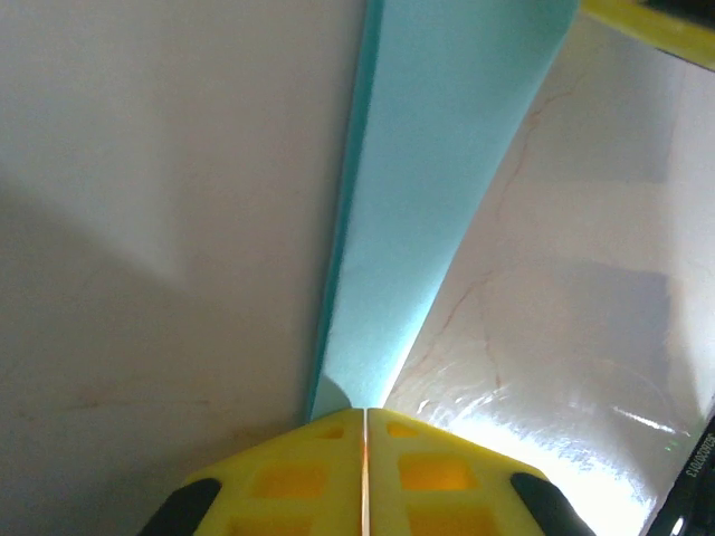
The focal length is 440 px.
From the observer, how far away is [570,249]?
0.147 metres

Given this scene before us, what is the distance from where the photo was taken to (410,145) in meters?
0.094

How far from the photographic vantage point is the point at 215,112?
0.068 metres

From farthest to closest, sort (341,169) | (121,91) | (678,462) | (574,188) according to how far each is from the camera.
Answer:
(678,462) > (574,188) > (341,169) > (121,91)

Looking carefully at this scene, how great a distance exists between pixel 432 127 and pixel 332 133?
0.089 feet

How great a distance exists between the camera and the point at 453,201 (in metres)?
0.106

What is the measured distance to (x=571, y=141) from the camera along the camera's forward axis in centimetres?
13.5

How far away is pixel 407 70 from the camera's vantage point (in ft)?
0.295

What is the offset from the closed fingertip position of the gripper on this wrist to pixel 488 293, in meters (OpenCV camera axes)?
(0.035, -0.028, 0.029)

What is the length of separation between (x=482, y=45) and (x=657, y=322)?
0.183m

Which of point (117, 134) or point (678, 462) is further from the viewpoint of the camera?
point (678, 462)

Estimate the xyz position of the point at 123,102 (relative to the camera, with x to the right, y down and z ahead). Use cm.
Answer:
(-3.3, -2.3, 6.1)

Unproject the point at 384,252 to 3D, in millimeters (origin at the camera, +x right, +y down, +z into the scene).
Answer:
(6, -3, 95)

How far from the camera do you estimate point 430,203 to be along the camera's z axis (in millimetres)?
101

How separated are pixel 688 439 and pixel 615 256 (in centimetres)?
22.0

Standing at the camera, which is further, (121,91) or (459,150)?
(459,150)

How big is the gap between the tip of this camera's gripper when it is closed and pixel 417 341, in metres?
0.025

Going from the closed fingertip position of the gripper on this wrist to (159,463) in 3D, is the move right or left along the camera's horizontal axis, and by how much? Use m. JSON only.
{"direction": "left", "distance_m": 0.035}

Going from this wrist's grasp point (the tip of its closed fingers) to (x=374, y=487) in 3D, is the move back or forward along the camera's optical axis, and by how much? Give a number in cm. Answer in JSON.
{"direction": "back", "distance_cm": 3.3}

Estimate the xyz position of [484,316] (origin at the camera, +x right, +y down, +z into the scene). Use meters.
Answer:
(0.035, 0.014, 0.123)

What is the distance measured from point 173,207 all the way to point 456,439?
2.36 inches

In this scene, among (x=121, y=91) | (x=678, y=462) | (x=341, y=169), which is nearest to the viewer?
(x=121, y=91)

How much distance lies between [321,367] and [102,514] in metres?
0.043

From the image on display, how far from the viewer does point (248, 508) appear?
0.057 meters

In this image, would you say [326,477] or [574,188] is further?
[574,188]

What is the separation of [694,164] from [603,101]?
0.338 ft

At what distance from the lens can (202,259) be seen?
7.1 centimetres
